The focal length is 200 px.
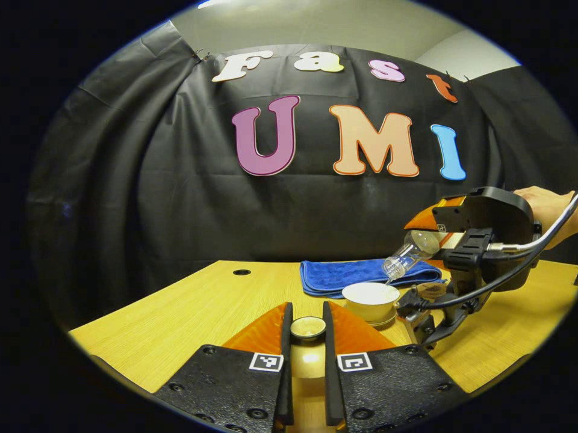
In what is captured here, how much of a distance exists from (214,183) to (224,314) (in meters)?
0.527

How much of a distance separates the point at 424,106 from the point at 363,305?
3.155ft

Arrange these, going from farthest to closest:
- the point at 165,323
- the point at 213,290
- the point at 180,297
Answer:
the point at 213,290
the point at 180,297
the point at 165,323

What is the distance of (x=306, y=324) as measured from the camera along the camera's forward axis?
0.377 ft

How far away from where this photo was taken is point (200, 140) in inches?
25.57

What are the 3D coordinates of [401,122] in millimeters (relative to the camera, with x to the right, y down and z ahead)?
(442, -439, 590)

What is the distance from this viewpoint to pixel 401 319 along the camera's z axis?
22.4 centimetres

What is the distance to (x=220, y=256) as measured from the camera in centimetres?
67.0

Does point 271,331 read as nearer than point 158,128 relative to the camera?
Yes

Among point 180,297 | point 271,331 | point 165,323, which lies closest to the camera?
point 271,331

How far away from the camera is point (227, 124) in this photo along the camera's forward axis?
651 millimetres

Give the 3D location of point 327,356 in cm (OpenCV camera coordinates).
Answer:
(1.7, 8.0, 7.2)

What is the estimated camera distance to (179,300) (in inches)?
12.25

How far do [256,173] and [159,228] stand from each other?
0.420 metres

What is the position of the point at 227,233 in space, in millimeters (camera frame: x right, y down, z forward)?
(-221, 69, 668)

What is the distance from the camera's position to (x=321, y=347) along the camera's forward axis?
9.4cm

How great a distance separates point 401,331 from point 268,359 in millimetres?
239

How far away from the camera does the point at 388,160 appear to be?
0.601 m

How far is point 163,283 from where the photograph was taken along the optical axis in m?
0.568

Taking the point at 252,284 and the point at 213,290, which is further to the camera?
the point at 252,284

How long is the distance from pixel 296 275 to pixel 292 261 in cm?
15.2

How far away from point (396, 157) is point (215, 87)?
0.866m
